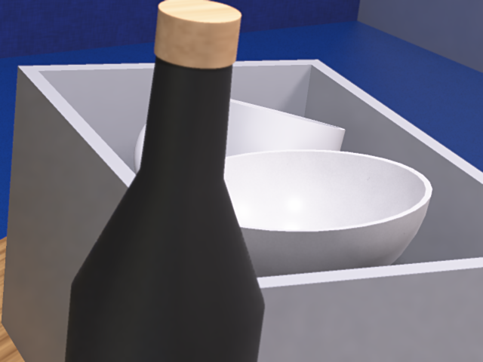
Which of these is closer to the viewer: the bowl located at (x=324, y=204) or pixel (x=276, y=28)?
The bowl located at (x=324, y=204).
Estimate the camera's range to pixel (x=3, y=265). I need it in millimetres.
About 1012 millimetres.
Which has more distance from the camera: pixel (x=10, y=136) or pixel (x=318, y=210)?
Pixel (x=10, y=136).
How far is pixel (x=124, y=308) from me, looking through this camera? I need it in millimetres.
About 546 millimetres.
